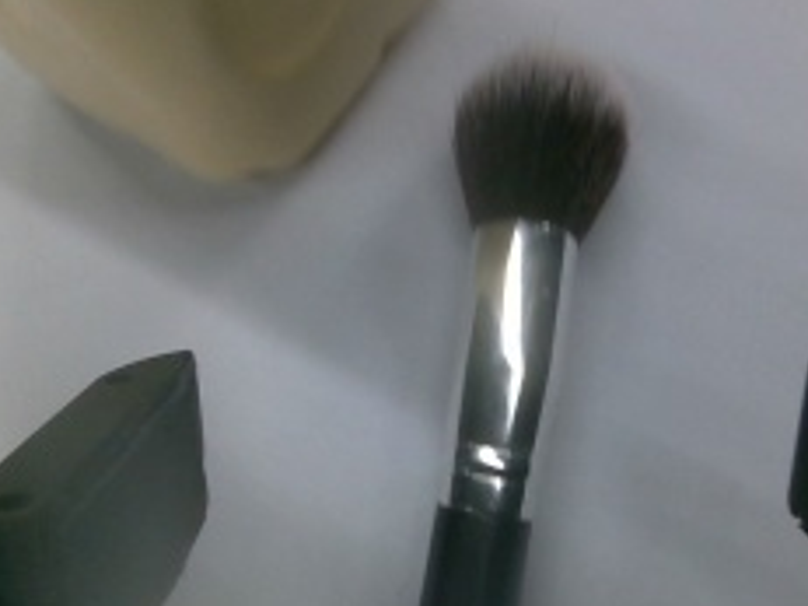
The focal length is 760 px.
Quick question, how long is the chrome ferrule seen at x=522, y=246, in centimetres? 5.1 centimetres
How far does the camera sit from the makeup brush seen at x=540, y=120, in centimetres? 13.2 centimetres
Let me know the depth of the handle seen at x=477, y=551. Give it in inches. 4.9 inches
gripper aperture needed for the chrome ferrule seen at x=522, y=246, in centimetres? 1.6 centimetres
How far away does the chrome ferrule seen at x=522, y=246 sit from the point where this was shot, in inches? 5.2 inches
